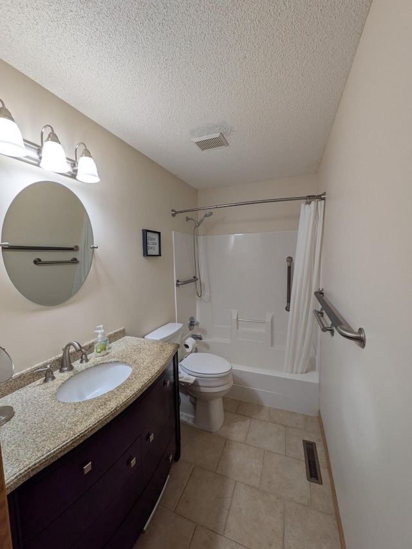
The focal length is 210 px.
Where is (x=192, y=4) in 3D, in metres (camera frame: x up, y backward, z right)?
(0.93, -0.73, -0.05)

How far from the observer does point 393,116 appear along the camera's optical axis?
583 mm

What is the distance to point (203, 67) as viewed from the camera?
979 millimetres

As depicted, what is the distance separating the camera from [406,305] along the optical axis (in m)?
0.51

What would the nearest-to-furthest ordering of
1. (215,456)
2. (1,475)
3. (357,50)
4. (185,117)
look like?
(1,475) < (357,50) < (185,117) < (215,456)

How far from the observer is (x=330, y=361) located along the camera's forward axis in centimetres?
145

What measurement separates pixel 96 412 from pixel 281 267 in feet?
6.87

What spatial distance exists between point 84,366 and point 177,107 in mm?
1536

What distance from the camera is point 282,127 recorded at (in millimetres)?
1435

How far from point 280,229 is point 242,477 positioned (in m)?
2.16

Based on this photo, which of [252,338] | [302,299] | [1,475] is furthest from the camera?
[252,338]

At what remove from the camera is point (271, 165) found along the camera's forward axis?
2.03 m

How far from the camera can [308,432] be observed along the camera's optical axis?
68.9 inches

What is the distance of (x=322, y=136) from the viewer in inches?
60.6

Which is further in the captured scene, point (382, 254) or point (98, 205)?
point (98, 205)

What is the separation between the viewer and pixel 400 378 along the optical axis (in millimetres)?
533

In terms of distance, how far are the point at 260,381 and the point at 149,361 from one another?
1.37 metres

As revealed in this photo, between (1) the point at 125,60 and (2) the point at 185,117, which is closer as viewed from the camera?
(1) the point at 125,60

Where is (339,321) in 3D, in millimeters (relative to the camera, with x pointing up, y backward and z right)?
(-205, -929, 586)

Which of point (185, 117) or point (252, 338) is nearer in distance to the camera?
point (185, 117)

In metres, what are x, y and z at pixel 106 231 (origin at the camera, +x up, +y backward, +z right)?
(0.29, -1.41, -0.66)

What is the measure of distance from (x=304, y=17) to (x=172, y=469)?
97.2 inches

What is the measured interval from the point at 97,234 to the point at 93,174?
0.35m
